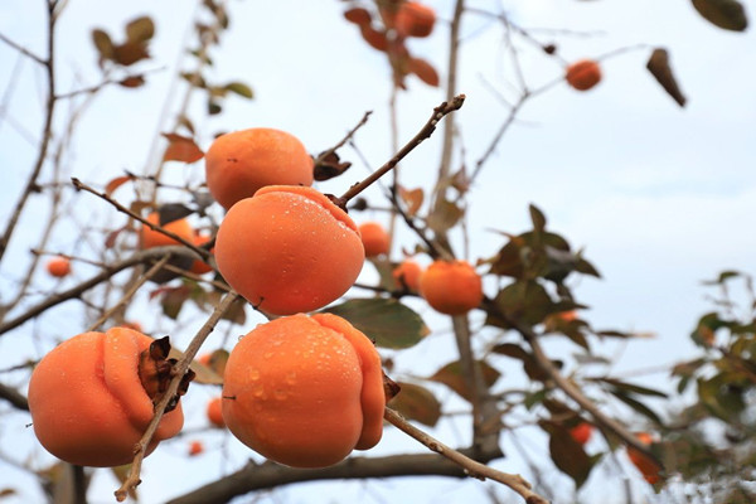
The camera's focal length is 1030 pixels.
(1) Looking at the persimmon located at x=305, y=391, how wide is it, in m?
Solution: 0.066
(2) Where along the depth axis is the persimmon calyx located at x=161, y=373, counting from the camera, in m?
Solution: 0.436
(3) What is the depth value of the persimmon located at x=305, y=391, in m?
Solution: 0.417
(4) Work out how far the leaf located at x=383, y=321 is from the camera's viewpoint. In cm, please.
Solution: 60.5
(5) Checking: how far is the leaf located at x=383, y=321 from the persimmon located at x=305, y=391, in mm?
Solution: 192
